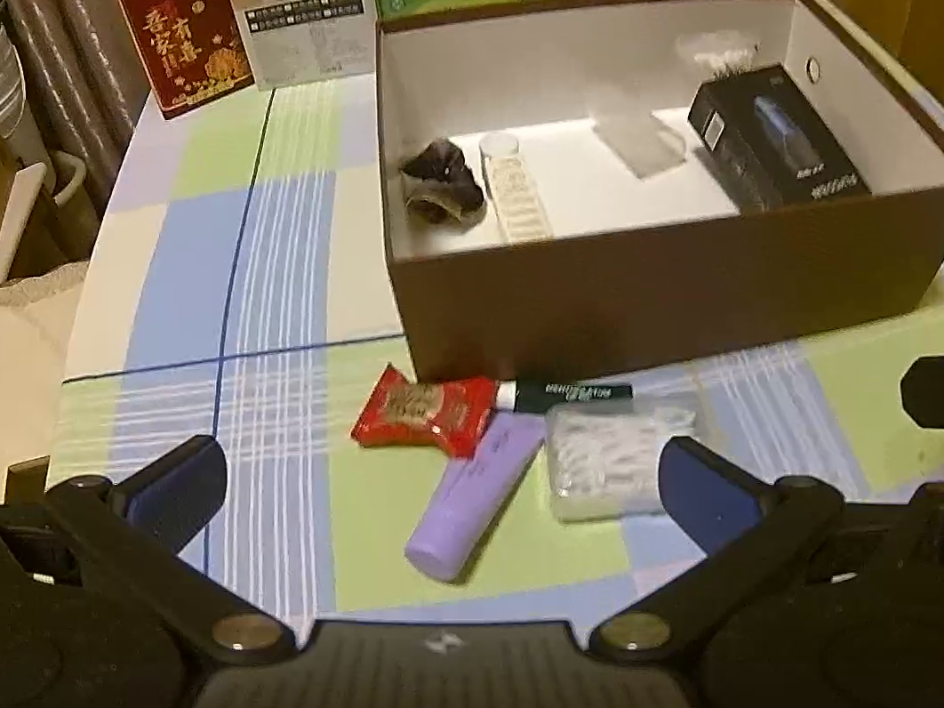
- Point to a red snack packet.
- (424, 414)
- How much is the width of the purple tube in m? Reply in plain English.
- The purple tube measures 0.034 m across.
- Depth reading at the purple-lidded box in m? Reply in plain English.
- I can't see the purple-lidded box here.
- Locate the brown box with one point.
- (679, 301)
